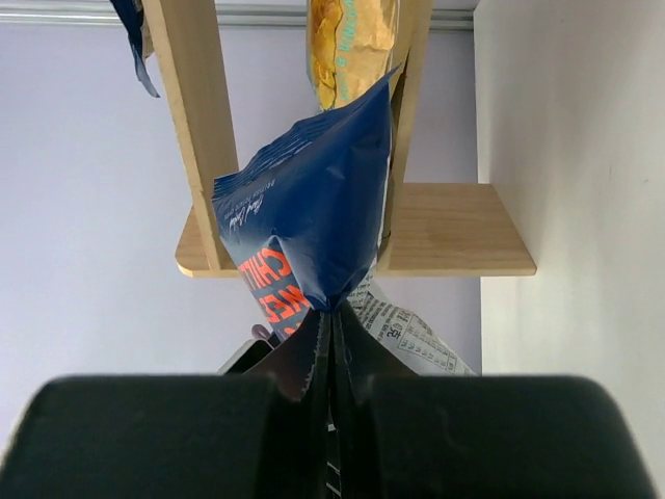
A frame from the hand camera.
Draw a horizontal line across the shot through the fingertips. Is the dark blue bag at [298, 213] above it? Yes.
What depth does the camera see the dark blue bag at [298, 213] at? It's 0.133 m away.
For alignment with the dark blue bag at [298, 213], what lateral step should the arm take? 0.010 m left or so.
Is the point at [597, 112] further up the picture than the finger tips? Yes.
